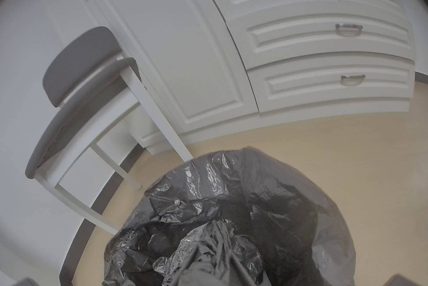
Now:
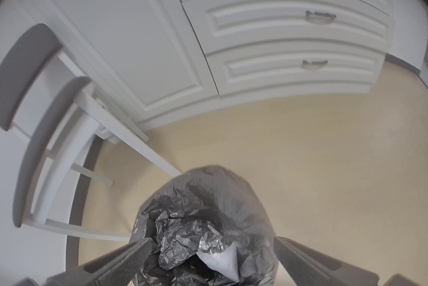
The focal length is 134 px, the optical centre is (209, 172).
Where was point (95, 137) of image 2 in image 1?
[137, 145]
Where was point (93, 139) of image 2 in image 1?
[134, 146]
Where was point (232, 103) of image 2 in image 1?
[272, 122]
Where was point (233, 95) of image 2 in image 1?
[273, 114]
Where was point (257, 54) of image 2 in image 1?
[296, 69]
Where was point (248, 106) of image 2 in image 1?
[288, 126]
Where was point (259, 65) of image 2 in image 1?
[299, 82]
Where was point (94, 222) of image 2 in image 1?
[111, 219]
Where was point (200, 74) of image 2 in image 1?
[241, 89]
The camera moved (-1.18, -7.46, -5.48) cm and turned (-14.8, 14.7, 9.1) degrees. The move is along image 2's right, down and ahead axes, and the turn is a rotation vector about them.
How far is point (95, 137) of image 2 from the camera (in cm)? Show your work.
In image 1: (137, 145)
Lens distortion: too large to triangulate
Depth ≈ 85.6 cm
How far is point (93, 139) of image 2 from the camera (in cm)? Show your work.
In image 1: (134, 146)
Lens distortion: too large to triangulate
Depth ≈ 83.9 cm
